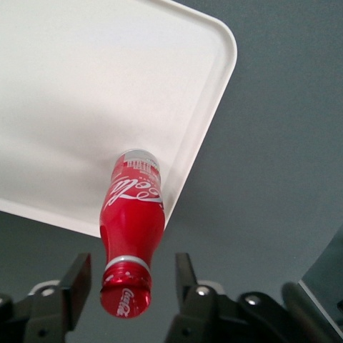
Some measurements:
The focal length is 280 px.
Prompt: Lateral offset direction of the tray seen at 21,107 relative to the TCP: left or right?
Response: Left

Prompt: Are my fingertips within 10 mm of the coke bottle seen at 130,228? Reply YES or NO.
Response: NO

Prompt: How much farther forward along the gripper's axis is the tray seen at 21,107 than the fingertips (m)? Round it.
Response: Approximately 0.13 m

